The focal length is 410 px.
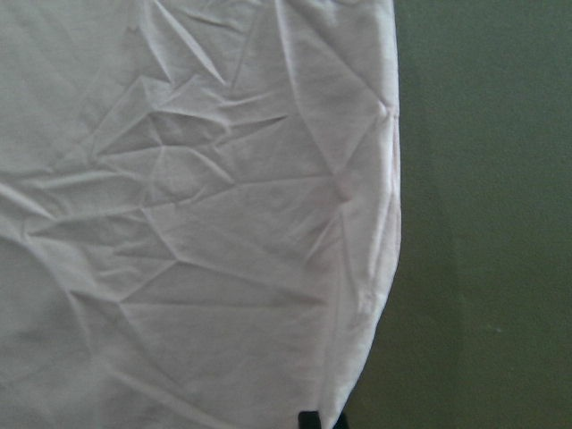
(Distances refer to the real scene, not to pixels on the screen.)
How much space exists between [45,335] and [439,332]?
17.1 centimetres

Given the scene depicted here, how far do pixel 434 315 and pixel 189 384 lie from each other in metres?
0.106

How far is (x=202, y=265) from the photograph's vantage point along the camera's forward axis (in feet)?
0.586

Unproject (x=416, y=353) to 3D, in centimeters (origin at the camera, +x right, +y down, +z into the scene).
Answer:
(5.2, 5.6, 16.6)

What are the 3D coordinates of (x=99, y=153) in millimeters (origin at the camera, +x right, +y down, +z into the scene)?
(-85, -27, 188)

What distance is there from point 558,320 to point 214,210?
5.71 inches

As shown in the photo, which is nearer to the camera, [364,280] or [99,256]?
[364,280]

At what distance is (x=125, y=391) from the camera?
0.179 m

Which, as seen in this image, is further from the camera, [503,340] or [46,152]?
[46,152]

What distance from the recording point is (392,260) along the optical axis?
16.6 centimetres

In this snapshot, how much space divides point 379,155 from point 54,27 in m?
0.163

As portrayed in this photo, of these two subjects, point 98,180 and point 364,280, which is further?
point 98,180

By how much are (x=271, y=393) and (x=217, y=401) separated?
0.076ft

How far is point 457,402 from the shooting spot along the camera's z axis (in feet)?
0.534

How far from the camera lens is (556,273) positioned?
0.530ft

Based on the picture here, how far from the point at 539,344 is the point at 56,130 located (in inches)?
8.88

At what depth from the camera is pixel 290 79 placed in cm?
17.9

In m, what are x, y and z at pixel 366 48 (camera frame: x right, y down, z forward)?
(0.034, -0.070, 0.176)

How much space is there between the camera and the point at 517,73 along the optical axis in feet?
0.551

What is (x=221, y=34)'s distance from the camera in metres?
0.184

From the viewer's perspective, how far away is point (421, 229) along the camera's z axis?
16.9cm
